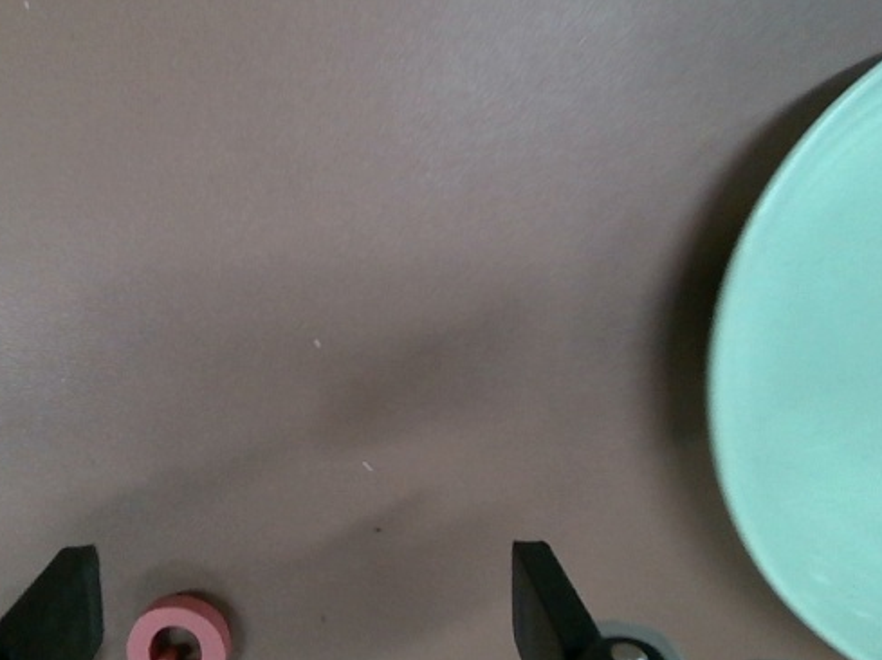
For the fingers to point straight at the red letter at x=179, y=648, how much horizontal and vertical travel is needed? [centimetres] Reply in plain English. It needs 4.6 cm left and 6.4 cm down.
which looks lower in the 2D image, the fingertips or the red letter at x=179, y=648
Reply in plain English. In the 2D image, the red letter at x=179, y=648 appears lower than the fingertips.
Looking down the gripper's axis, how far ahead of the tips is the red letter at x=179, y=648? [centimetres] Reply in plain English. It's 6.2 cm.
